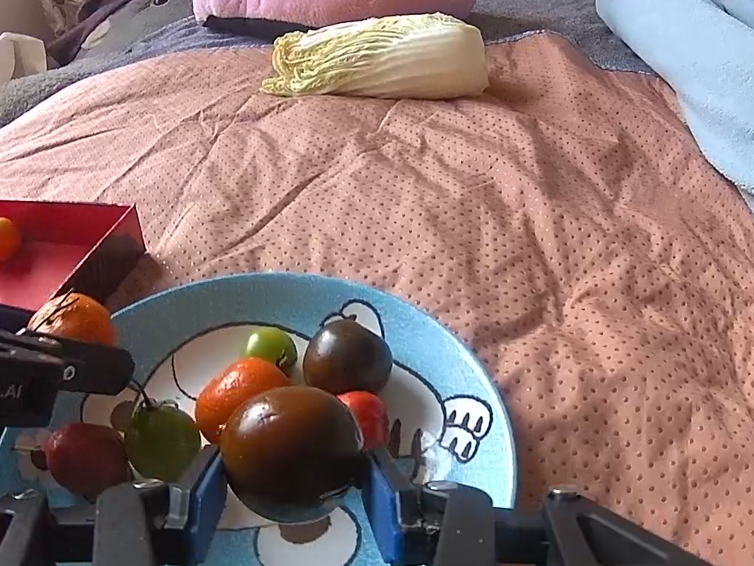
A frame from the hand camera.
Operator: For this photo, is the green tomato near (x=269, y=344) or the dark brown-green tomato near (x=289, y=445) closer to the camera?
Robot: dark brown-green tomato
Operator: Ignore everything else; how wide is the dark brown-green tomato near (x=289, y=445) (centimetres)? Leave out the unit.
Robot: 3.2
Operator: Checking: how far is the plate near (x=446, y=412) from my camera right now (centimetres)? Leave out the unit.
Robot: 22.1
